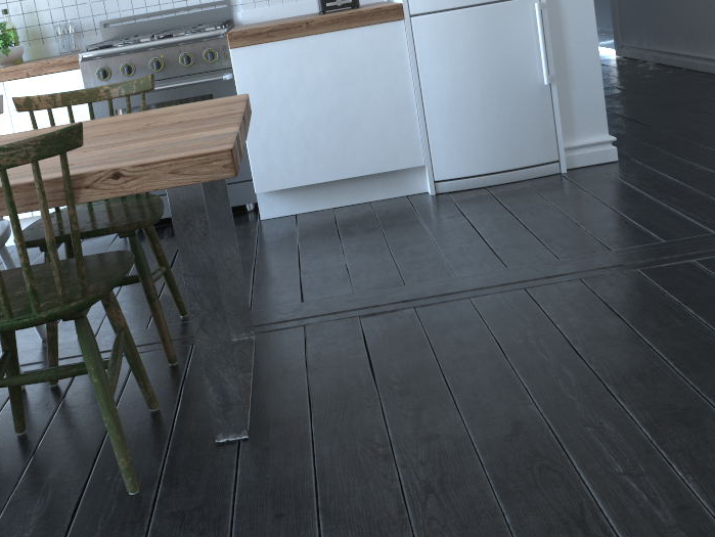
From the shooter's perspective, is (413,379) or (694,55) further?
(694,55)

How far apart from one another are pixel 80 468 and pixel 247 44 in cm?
221

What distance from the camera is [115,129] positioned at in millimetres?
2497

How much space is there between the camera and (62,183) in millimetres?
1832

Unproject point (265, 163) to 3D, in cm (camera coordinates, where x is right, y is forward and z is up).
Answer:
(-41, 401, 47)

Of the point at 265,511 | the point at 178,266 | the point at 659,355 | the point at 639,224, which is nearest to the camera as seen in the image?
the point at 265,511

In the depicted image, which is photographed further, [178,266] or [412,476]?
[178,266]

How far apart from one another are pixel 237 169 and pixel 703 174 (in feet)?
8.24

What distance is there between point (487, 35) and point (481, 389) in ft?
6.90

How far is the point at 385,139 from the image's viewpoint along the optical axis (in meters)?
4.03

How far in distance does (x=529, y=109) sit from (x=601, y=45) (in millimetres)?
4633

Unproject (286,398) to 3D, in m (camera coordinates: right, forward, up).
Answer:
(-0.18, 2.37, -0.33)

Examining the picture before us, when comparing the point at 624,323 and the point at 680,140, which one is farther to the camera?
the point at 680,140

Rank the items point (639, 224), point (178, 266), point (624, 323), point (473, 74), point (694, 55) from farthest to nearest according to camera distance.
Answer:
point (694, 55) → point (473, 74) → point (178, 266) → point (639, 224) → point (624, 323)

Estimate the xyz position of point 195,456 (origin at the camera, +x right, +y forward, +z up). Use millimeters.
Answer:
(-377, 2157, -433)

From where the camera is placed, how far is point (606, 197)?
12.0 feet

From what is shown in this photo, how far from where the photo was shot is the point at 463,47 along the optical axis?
3905 millimetres

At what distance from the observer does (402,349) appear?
2562 millimetres

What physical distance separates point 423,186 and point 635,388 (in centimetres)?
214

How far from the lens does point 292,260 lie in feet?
11.5

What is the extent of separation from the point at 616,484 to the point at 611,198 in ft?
6.58

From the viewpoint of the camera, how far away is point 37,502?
206 centimetres

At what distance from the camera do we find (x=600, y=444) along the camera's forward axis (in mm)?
1964
